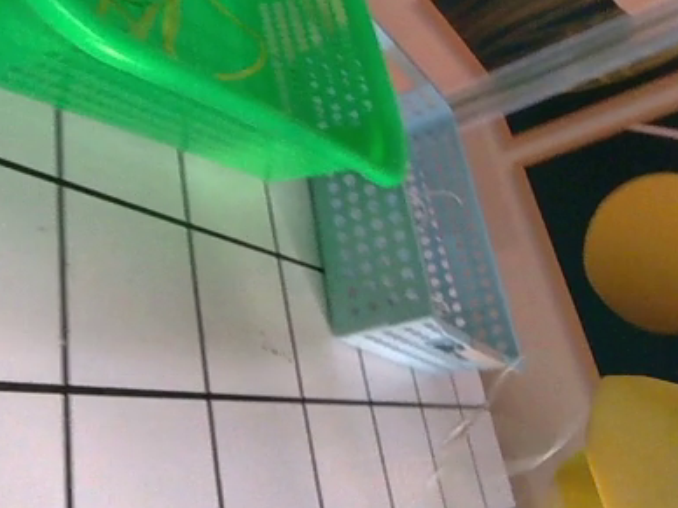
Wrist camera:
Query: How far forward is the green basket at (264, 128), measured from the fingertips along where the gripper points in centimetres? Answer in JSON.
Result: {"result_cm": 25}
